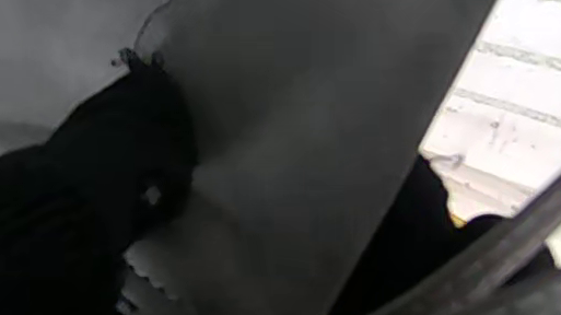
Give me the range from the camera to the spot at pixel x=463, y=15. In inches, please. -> approximately 4.9 in
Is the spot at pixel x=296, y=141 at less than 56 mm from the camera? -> no
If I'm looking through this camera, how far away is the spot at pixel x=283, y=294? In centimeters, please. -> approximately 11.9 cm
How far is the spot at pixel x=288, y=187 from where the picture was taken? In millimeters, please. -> approximately 121 mm
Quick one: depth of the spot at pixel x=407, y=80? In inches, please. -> approximately 4.9 in
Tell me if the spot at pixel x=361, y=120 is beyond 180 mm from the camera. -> no
